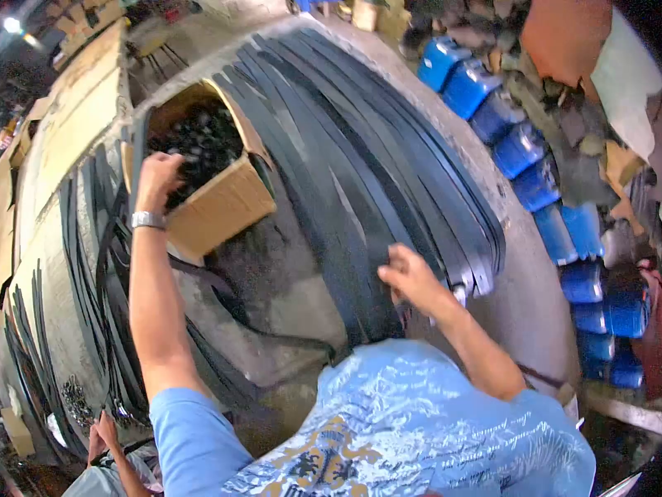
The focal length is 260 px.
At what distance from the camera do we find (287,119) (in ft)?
2.18

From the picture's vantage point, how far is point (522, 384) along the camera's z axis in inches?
10.71

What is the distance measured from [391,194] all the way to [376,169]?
75 mm

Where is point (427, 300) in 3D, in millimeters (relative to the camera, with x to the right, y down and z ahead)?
(145, 76, 354)

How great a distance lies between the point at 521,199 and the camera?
54.29 inches

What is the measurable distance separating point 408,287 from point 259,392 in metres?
0.47

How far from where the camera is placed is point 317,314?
22.72 inches

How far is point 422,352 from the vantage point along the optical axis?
0.38 meters

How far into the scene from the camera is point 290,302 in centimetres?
59.2

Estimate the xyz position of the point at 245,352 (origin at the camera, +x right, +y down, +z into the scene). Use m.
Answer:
(-0.216, 0.266, 0.585)

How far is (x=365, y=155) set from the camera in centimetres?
63.1

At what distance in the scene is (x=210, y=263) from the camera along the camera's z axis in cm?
63.1

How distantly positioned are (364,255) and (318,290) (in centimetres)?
13.4

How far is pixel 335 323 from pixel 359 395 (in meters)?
0.29

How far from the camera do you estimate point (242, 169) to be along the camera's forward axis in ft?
1.25

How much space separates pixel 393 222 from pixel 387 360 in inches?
13.14

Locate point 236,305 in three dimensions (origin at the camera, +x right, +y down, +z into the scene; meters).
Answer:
(-0.243, 0.144, 0.609)

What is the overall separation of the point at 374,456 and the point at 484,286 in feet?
1.86
